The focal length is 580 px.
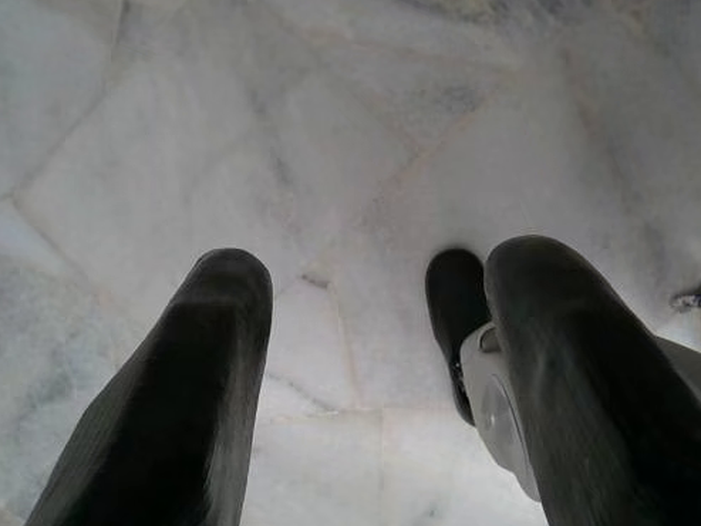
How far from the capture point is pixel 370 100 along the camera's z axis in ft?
2.110

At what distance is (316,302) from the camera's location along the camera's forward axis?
2.178 ft

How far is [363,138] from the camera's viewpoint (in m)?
0.646

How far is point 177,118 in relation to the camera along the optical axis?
667 millimetres

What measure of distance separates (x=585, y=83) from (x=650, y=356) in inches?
24.75

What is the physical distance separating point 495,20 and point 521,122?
11.4 cm

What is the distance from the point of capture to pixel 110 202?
0.684 meters

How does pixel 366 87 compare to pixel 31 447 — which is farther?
pixel 31 447

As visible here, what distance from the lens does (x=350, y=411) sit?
0.669 meters

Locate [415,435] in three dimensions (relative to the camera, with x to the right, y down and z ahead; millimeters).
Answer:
(73, 195, 663)

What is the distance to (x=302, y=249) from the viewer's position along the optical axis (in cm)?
66.2

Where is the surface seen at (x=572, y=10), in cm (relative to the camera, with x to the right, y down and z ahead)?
(23.7, -27.0, 61.6)

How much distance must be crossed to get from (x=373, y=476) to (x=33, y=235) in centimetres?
49.7

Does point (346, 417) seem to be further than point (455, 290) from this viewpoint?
Yes

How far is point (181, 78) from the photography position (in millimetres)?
663

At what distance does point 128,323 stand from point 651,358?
69.6 centimetres

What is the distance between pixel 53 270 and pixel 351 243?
14.36 inches

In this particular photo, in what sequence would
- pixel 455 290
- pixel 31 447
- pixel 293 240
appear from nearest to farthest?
pixel 455 290, pixel 293 240, pixel 31 447

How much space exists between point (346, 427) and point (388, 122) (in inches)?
13.67

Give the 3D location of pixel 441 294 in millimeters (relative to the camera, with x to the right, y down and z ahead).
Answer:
(95, 33, 614)

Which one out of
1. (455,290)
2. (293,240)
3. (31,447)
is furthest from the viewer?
(31,447)

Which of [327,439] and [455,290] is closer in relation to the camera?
[455,290]

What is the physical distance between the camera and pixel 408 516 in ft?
2.208
